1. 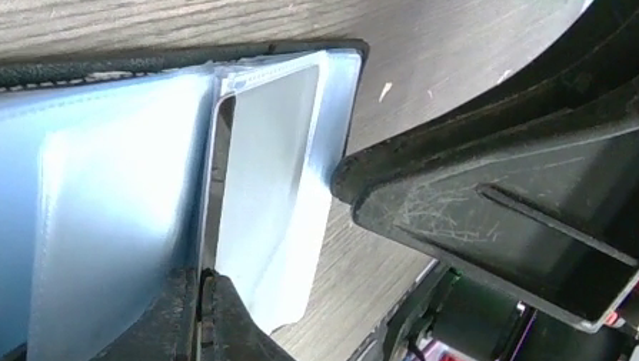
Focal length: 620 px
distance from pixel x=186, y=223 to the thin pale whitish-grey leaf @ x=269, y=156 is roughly 4 cm
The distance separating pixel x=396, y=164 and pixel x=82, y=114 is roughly 11 cm.
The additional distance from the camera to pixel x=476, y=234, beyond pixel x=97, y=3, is 9 cm.
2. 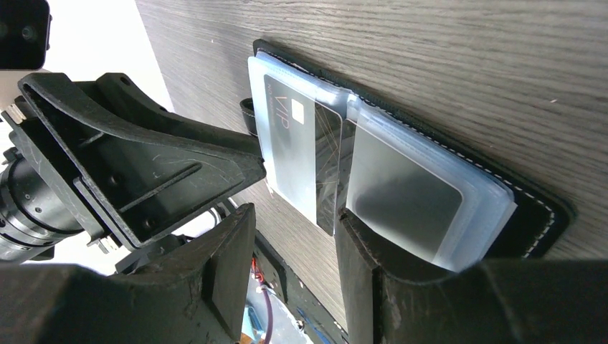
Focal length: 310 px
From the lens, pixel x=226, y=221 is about 12 cm away.
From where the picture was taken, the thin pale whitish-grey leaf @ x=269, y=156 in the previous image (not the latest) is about 17 cm away.
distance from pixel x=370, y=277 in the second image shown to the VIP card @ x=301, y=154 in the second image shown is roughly 10 cm
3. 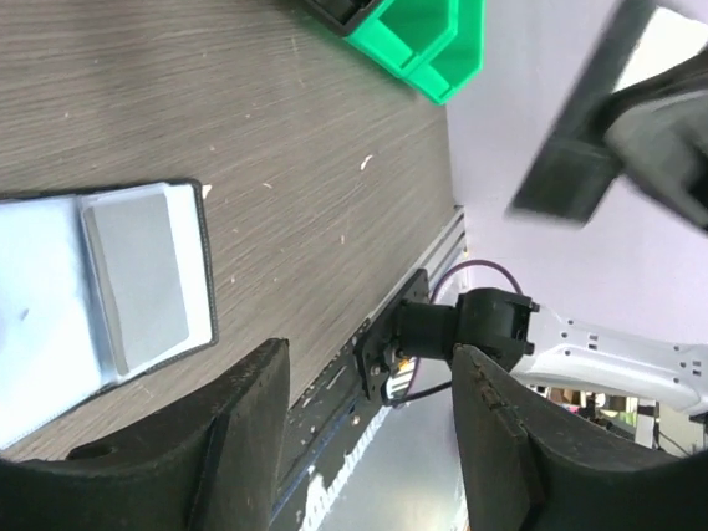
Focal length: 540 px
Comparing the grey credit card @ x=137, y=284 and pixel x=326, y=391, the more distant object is pixel x=326, y=391.
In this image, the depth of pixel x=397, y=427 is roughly 64 cm.
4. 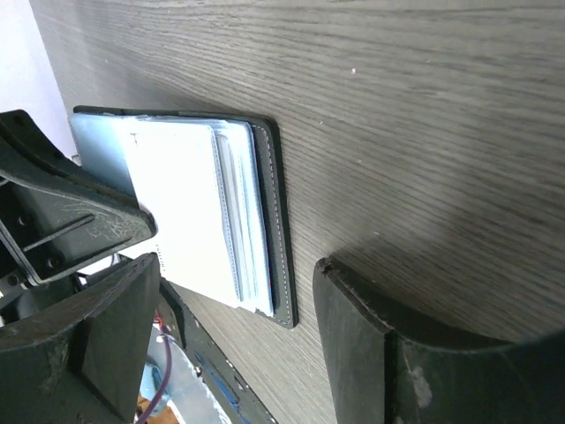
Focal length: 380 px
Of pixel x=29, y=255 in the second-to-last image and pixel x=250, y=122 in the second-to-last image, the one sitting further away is pixel x=250, y=122 in the second-to-last image.
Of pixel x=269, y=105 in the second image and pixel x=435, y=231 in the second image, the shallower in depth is pixel x=435, y=231 in the second image.
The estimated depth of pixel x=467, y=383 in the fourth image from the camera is 5 cm.
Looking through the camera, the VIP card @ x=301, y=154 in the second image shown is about 16 cm away.
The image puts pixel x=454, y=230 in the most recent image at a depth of 10 cm.
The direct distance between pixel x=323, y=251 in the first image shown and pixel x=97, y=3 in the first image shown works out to 18 cm.
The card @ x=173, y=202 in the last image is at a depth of 19 cm.
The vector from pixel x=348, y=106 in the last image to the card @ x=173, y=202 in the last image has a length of 11 cm.
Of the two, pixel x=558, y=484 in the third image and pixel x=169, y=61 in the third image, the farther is pixel x=169, y=61 in the third image.
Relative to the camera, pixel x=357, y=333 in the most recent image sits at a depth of 10 cm.
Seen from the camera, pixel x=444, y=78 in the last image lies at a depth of 9 cm.
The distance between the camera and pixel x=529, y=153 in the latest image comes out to 8 cm.
